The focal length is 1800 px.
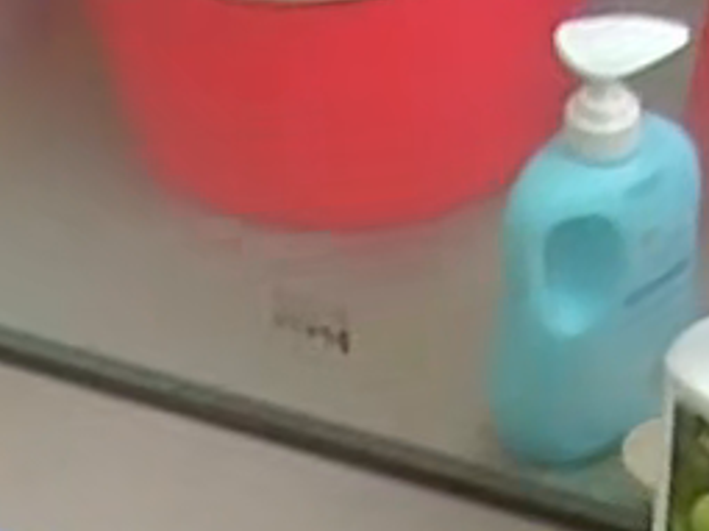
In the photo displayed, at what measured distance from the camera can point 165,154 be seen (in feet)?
3.780

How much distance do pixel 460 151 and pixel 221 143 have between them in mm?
152

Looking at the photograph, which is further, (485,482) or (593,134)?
(485,482)

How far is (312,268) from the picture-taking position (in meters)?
1.140

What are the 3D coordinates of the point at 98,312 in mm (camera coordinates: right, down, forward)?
(-164, 30, 1178)

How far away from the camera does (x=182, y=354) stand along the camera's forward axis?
119.0 cm

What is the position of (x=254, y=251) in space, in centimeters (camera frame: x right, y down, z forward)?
(-6.4, -0.9, 116.4)

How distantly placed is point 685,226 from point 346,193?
33.1 centimetres

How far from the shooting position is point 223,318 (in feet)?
3.885

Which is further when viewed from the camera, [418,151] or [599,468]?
[418,151]

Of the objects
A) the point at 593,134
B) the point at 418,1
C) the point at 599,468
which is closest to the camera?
the point at 593,134

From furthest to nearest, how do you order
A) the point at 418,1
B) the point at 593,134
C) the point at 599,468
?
1. the point at 418,1
2. the point at 599,468
3. the point at 593,134

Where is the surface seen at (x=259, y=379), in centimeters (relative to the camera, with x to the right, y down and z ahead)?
(-6.1, 7.4, 118.2)

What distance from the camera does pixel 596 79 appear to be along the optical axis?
0.823m

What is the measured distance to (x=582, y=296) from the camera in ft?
2.884

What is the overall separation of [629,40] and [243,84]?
384 millimetres

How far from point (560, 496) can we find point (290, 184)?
0.317 meters

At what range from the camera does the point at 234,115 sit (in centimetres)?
114.3

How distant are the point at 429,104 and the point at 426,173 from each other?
0.046 m

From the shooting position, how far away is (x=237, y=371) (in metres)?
1.188

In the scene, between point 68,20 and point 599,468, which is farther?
point 68,20

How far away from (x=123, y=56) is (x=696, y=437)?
500 millimetres

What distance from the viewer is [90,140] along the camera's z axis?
114.1 centimetres
